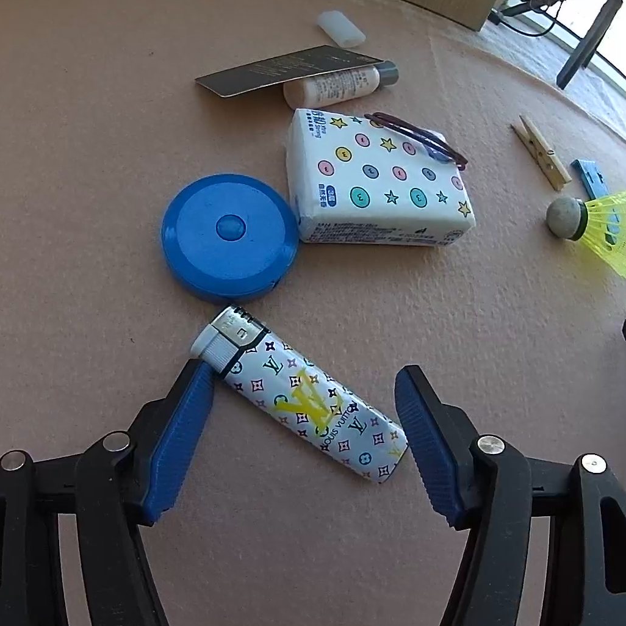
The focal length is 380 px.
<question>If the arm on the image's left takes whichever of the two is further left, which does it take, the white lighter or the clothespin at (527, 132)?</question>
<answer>The white lighter</answer>
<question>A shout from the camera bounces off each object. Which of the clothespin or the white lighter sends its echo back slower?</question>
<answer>The clothespin</answer>
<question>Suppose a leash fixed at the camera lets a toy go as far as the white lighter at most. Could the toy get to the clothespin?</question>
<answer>No</answer>
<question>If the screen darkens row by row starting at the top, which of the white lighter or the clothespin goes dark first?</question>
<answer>The clothespin</answer>
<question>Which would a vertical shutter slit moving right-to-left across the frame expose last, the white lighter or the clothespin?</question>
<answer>The white lighter</answer>
